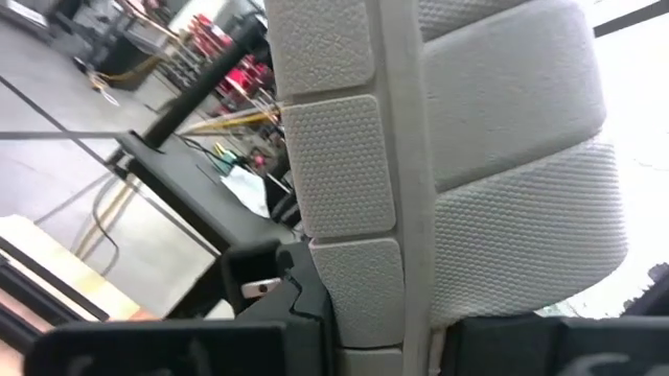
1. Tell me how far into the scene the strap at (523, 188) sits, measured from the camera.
It's about 6.5 cm away.
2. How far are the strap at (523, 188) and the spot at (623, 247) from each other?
About 2.5 cm.
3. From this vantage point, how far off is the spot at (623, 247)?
Estimated at 6.7 cm.
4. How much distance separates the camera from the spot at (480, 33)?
I'd say 6.3 cm.
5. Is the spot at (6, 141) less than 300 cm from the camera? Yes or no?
yes
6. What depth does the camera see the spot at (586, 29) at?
6.4 cm or so.
